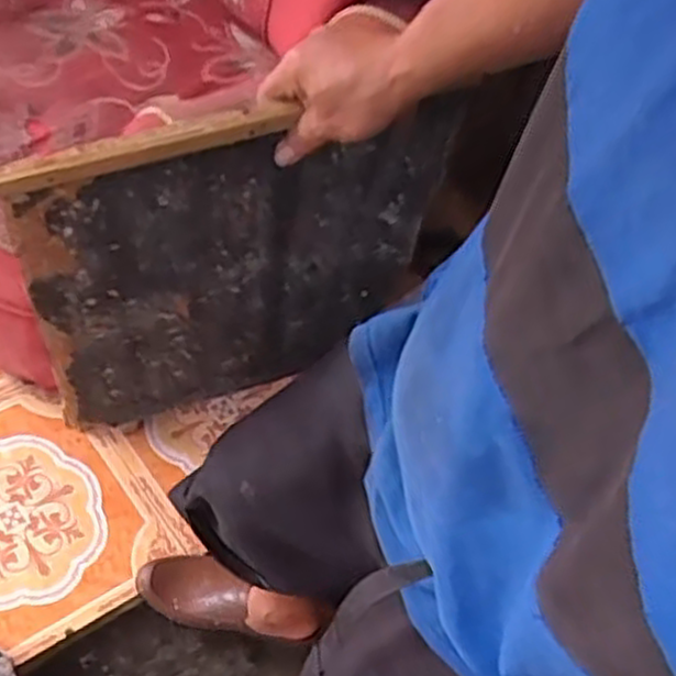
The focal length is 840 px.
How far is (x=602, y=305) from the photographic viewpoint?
30.8cm

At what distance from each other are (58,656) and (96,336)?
596 millimetres

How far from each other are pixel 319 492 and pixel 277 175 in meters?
0.273

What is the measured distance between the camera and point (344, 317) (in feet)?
3.179

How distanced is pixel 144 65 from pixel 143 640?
84.0 centimetres

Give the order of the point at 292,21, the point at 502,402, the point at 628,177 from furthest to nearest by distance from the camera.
1. the point at 292,21
2. the point at 502,402
3. the point at 628,177

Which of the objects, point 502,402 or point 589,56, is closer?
point 589,56

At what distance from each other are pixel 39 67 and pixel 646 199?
42.21 inches

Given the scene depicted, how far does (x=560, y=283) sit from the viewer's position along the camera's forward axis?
1.060ft

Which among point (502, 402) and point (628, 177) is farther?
point (502, 402)

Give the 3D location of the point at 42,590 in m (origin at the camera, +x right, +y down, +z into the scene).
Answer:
(-0.431, 0.367, 1.138)

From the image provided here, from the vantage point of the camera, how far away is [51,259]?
2.270ft

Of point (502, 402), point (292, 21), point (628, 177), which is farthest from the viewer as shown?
point (292, 21)

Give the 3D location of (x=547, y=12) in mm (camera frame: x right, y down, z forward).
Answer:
(116, -182, 548)

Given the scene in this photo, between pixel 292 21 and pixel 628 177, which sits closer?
pixel 628 177

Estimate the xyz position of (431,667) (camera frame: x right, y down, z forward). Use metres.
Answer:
(0.071, 0.249, 0.619)

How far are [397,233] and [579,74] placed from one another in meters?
0.566

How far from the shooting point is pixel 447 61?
1.953 ft

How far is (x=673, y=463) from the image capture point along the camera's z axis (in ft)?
0.858

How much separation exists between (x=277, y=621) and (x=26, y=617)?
36.3 centimetres

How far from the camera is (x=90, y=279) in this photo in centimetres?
73.4

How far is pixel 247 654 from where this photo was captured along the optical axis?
123.3 cm

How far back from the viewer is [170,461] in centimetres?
132.9
